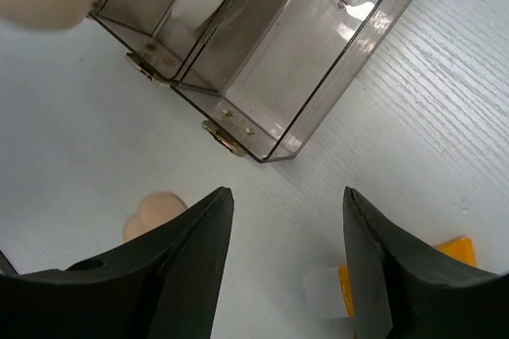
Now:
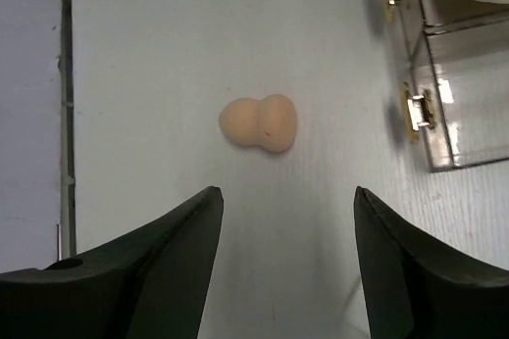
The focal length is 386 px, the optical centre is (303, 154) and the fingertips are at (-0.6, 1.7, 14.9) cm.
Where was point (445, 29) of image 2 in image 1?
[186, 67]
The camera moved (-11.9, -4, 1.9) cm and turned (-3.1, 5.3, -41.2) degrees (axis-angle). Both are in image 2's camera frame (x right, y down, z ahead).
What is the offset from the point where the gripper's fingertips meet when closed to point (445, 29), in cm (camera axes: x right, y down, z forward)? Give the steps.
Match in image 1: (186, 67)
Lens distortion: small
With the camera's turn undone = (186, 67) rotated by (3.1, -5.3, 41.2) degrees = (245, -27)
Shift in x = 245 - 445 = -200 px
Pixels from centre = 245 - 303 = -58 px
Depth = (focal length * move right - pixels from centre * move ahead) / shift = (386 * (-11.9) - (-58) * 1.9) / (-200) = (-4593.4 - (-110.2)) / (-200) = -4483.2 / (-200) = 22.4 cm
Right of the camera = (x - centre x) * depth / focal length = (445 - 303) * 22.4 / 386 = 8.2 cm
Down from the camera = (y - centre y) * depth / focal length = (29 - 154) * 22.4 / 386 = -7.3 cm
From the fingertips = (right, down, depth) - fingertips = (8.2, -7.3, 22.4) - (-0.6, 1.7, 14.9) = (8.8, -9.0, 7.5) cm
If I closed now, would that point be between the fingertips? no
